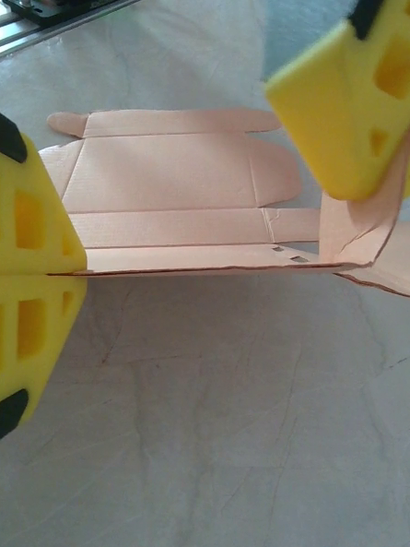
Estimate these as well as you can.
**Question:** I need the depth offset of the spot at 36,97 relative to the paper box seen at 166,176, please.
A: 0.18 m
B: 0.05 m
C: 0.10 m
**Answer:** B

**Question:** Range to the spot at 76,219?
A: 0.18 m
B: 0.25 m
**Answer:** B

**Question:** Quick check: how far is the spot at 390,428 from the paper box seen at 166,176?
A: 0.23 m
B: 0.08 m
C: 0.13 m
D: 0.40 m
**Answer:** A

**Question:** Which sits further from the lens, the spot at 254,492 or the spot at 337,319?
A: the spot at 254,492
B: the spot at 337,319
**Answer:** B

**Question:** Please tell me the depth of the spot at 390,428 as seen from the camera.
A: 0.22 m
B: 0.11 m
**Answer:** A

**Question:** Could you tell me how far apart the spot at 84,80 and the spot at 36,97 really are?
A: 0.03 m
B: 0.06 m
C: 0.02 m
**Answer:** B

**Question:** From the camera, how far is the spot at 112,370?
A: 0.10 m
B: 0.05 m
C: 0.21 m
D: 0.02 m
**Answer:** C

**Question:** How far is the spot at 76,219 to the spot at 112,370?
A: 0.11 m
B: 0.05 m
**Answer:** A

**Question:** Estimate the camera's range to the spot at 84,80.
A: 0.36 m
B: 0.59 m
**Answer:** A

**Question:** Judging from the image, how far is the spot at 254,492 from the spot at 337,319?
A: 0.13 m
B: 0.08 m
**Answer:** A

